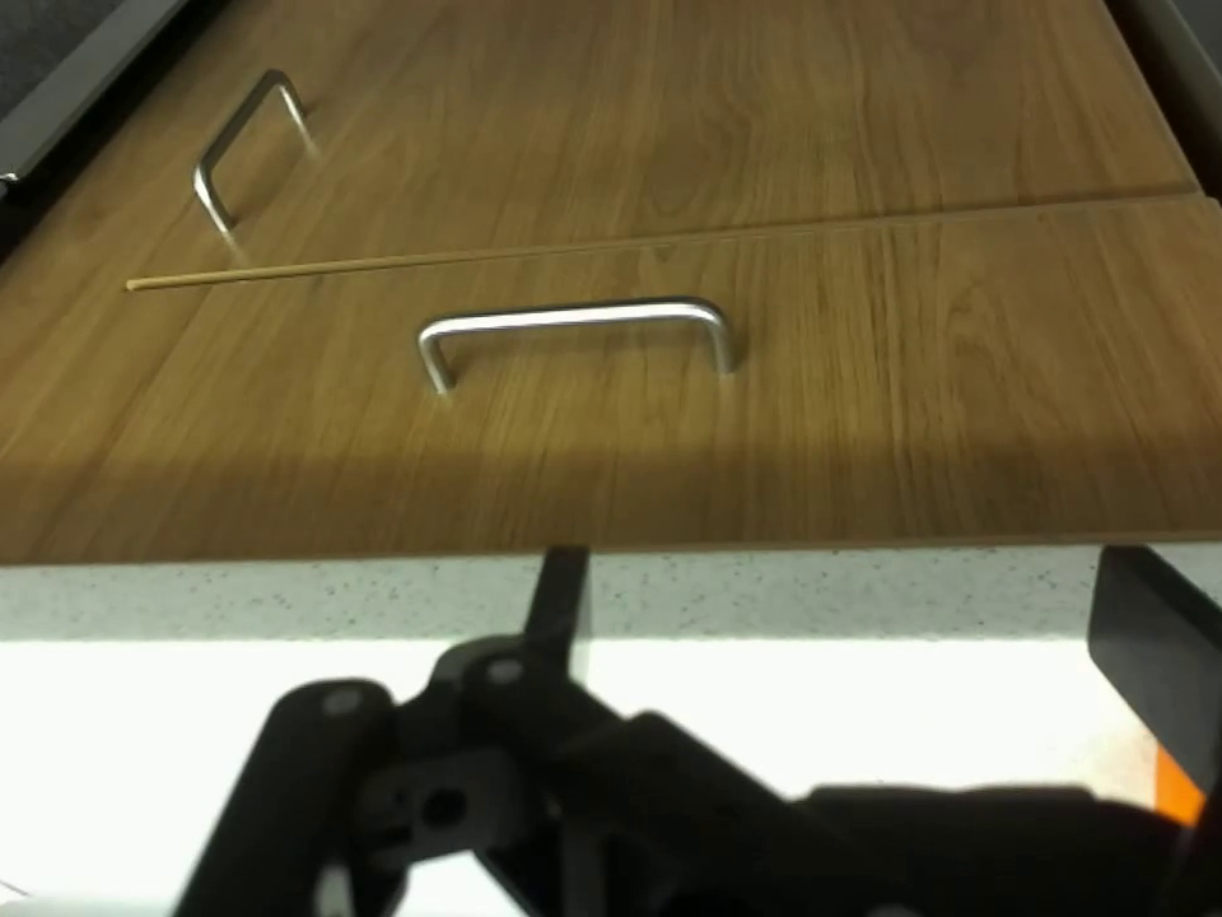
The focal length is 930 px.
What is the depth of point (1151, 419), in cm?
27.7
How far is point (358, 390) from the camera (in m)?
0.353
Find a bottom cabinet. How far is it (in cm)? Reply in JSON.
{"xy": [789, 115], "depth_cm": 42.9}
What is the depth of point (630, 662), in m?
0.234
